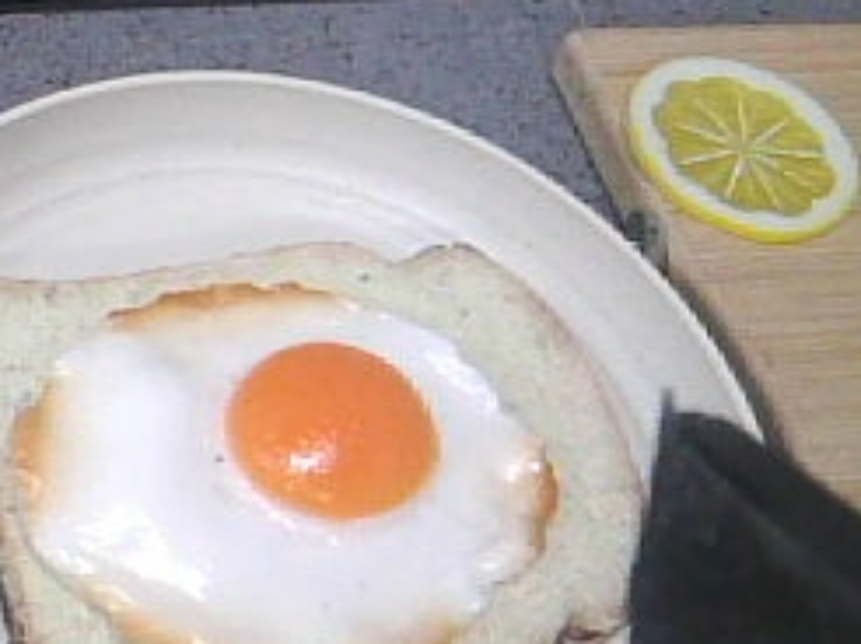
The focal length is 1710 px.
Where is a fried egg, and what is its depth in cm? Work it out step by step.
Pixel: (271, 474)
Edges: (103, 330), (456, 634)
Size in pixels = sqrt((456 - 103)^2 + (634 - 330)^2) = 466 px
True size ≈ 8.9 cm
Depth = focal length * true size / size in pixels = 1710 * 8.9 / 466 = 32.7 cm
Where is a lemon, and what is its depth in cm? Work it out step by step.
Pixel: (729, 138)
Edges: (631, 104), (855, 193)
Size in pixels = sqrt((855 - 631)^2 + (193 - 104)^2) = 241 px
True size ≈ 6.0 cm
Depth = focal length * true size / size in pixels = 1710 * 6.0 / 241 = 42.6 cm
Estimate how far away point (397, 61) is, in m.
0.46
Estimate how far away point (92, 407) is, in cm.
32.9
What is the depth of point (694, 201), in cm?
41.2
